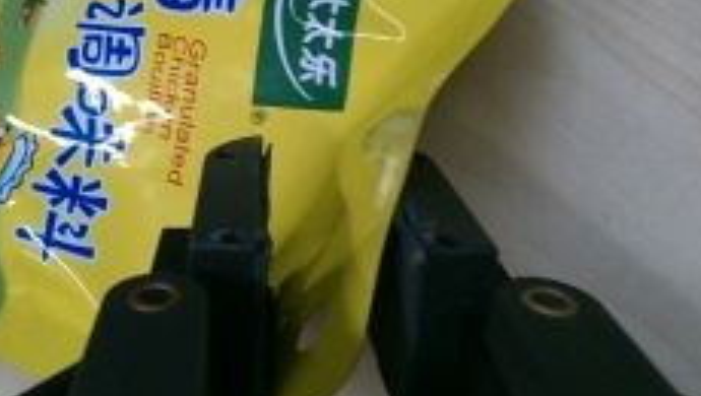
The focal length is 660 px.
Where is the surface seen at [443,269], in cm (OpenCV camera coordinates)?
(1.0, 0.7, 7.4)

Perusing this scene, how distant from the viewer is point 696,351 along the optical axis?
0.375 feet

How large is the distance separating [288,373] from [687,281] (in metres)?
0.07

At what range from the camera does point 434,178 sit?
0.296 feet

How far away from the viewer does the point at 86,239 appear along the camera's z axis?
0.12 m

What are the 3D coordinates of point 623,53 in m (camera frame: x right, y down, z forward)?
(0.051, -0.028, 0.133)

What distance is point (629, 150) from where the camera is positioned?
5.00 inches

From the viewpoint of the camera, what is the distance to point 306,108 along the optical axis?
0.351 ft

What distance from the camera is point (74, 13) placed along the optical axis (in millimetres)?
143

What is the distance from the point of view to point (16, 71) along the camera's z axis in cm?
14.5

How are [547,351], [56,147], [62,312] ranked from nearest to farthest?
[547,351] → [62,312] → [56,147]

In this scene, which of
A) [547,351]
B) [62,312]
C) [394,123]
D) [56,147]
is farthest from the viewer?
[56,147]

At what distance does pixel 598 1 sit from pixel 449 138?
4.0cm

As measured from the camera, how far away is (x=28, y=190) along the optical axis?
0.14 metres

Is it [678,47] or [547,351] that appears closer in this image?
[547,351]

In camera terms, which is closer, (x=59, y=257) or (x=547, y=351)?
(x=547, y=351)

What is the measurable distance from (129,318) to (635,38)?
11.1cm

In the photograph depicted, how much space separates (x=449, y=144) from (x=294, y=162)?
4.3 centimetres

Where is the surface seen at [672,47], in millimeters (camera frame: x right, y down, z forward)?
(59, -28, 131)

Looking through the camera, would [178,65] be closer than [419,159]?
No

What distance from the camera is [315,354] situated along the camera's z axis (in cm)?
8.7

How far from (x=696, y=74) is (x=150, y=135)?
0.341 ft

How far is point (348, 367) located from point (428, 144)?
6.5cm
